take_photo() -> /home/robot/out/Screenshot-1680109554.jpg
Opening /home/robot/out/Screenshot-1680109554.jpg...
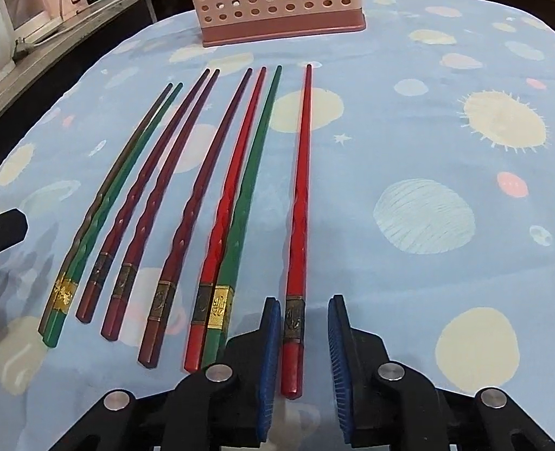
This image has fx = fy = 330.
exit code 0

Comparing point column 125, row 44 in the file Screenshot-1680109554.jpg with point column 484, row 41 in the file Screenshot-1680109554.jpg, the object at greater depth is point column 125, row 44 in the file Screenshot-1680109554.jpg.
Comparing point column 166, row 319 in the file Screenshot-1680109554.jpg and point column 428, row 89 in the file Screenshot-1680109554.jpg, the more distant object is point column 428, row 89 in the file Screenshot-1680109554.jpg.
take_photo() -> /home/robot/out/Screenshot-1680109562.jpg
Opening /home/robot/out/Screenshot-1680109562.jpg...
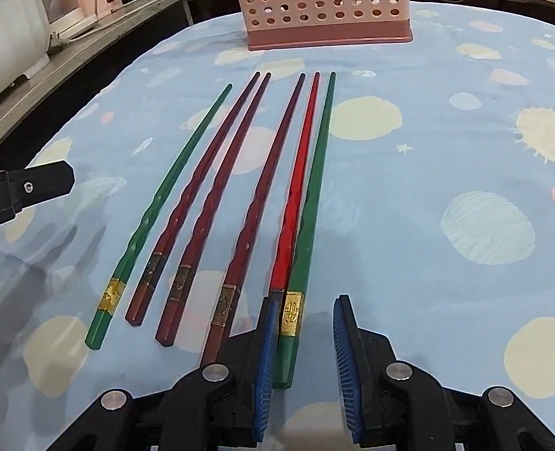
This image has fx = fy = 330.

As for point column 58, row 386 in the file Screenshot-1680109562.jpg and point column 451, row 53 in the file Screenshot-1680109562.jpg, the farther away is point column 451, row 53 in the file Screenshot-1680109562.jpg.
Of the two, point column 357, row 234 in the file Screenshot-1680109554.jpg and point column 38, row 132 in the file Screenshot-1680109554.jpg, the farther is point column 38, row 132 in the file Screenshot-1680109554.jpg.
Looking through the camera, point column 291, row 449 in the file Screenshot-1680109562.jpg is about 3.9 inches away.
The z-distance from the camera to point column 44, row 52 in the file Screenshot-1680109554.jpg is 14.2 inches.
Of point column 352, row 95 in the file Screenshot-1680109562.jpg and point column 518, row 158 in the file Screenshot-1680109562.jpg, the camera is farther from point column 352, row 95 in the file Screenshot-1680109562.jpg.
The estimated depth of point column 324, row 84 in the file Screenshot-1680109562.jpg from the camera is 10.0 inches.
